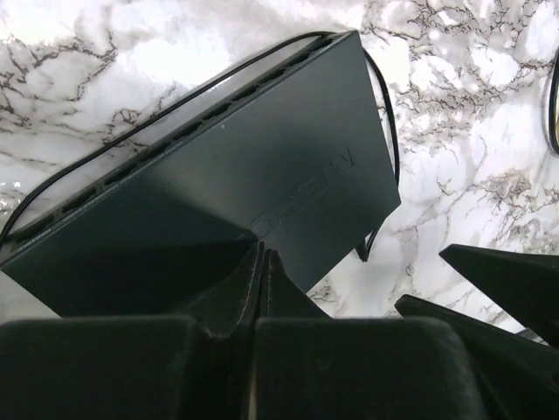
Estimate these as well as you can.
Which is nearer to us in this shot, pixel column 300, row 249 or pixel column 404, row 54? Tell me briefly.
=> It looks like pixel column 300, row 249 is nearer.
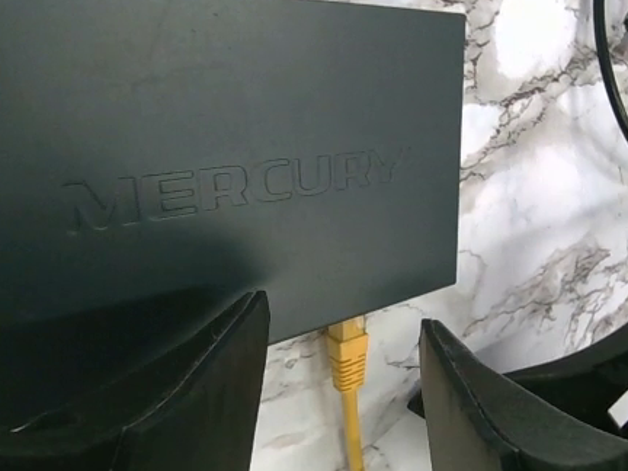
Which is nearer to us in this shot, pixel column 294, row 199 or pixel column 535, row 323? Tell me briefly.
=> It looks like pixel column 294, row 199 is nearer.
